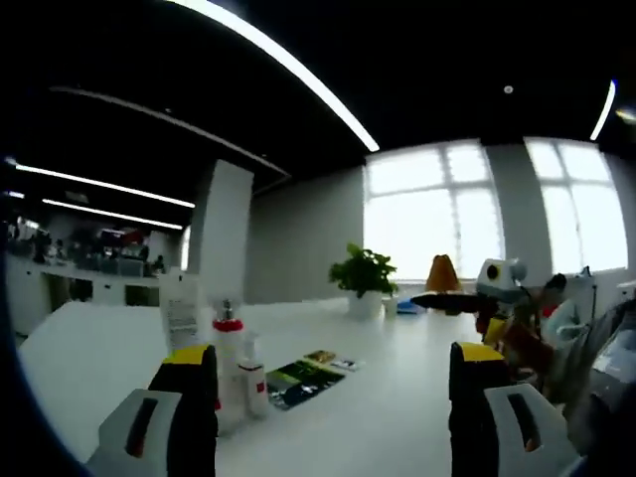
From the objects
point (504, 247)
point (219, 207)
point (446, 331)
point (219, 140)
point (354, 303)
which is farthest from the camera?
point (219, 207)

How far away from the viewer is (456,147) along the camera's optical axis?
2144mm

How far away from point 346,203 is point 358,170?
528mm

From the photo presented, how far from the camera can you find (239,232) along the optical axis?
9.665 feet

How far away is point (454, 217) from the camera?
2.125m

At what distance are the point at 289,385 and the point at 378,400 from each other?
149 millimetres

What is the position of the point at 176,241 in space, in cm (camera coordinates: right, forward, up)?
(-362.6, 407.1, 20.6)

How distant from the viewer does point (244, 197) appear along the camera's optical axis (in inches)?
119.54

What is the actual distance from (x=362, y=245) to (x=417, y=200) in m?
0.927

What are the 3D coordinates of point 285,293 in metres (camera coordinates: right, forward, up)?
(-0.675, 3.230, -0.677)

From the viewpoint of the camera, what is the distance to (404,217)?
2.486m

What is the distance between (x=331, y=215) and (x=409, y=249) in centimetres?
121.7

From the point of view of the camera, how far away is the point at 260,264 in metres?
3.623

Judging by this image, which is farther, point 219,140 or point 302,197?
point 302,197

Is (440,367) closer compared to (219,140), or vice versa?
(440,367)

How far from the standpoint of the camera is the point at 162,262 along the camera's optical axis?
3.717 m

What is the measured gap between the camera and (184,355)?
7.4 cm

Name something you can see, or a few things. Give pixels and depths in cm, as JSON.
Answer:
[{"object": "potted plant", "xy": [364, 280], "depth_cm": 100.3}, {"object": "white table", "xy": [398, 397], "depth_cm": 25.7}, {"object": "tall white tube", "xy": [182, 308], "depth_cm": 19.0}, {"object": "red cap", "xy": [229, 325], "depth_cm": 23.7}, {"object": "small pump bottle", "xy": [252, 376], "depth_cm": 20.4}]
